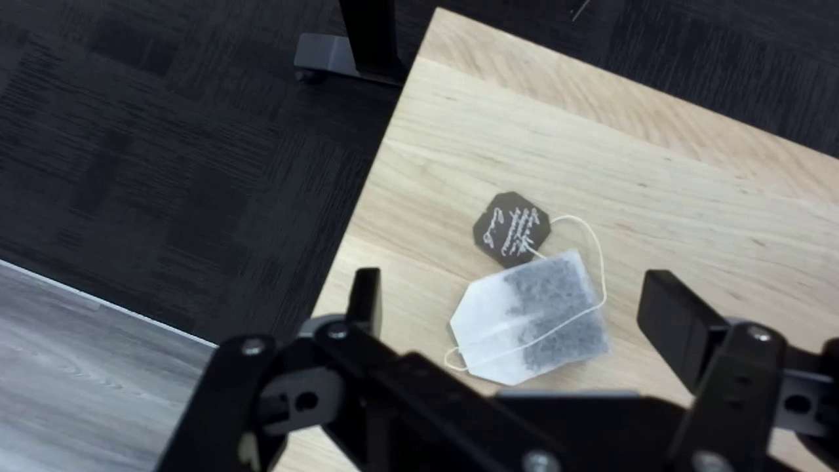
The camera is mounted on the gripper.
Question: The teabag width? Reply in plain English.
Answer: About 59 millimeters, judging by the image.

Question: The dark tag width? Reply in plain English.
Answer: About 27 millimeters, judging by the image.

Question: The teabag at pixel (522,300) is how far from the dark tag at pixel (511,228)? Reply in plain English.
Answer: roughly 30 millimeters

